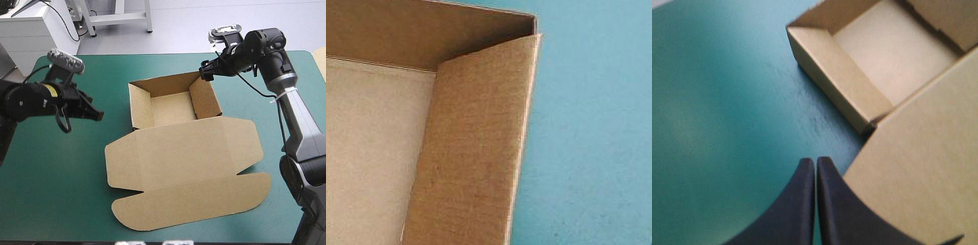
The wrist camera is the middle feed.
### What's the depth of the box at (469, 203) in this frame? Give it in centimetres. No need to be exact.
About 26 cm from the camera.

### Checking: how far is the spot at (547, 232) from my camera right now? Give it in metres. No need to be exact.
Estimated at 0.34 m.

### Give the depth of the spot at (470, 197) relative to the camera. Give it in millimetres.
The spot at (470, 197) sits about 259 mm away.

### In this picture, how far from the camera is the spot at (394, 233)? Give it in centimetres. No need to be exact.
I'd say 34 cm.

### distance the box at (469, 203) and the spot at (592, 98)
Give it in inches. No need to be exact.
Approximately 6 in.

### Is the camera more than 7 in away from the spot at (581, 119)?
yes

